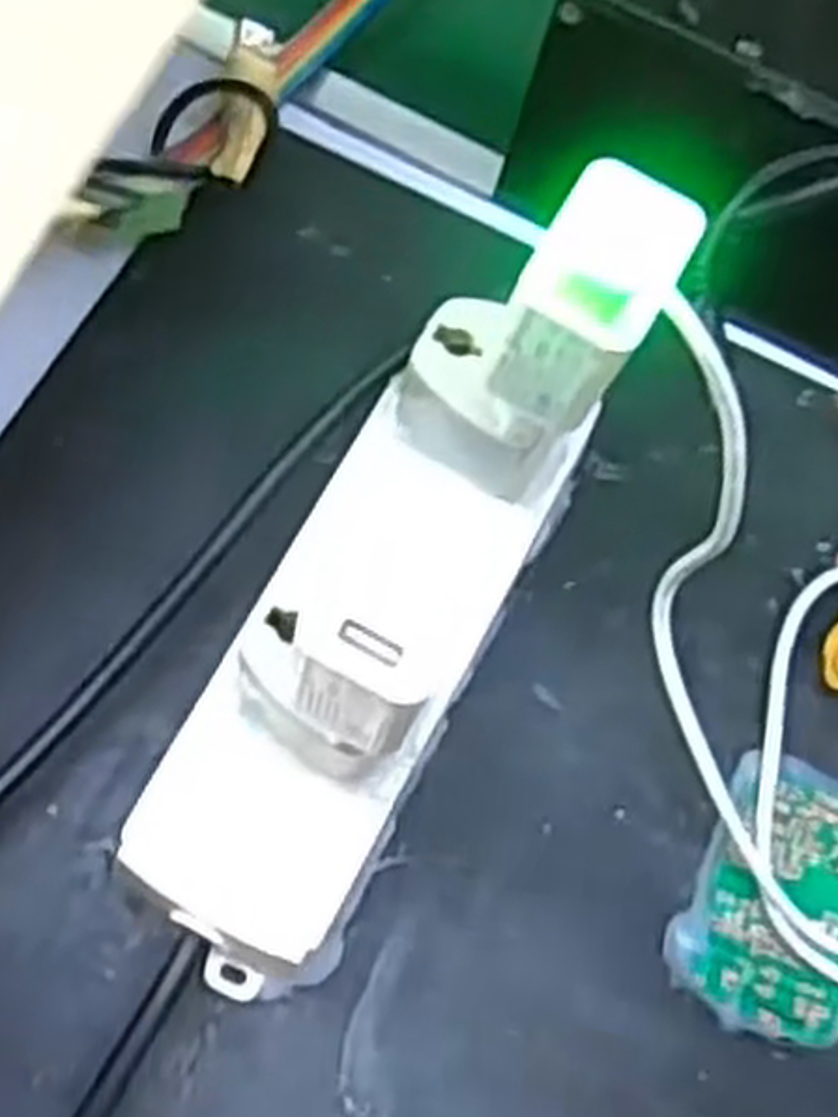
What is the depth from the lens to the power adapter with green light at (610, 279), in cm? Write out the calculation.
Edges: (658, 181), (517, 410)
True size across the view ≈ 5.6 cm
Apparent size = √((658 − 517)² + (410 − 181)²) = 269 px
Focal length ≈ 1460 px
Distance from the camera = focal length × true size / apparent size = 1460 × 5.6 / 269 = 30.4 cm
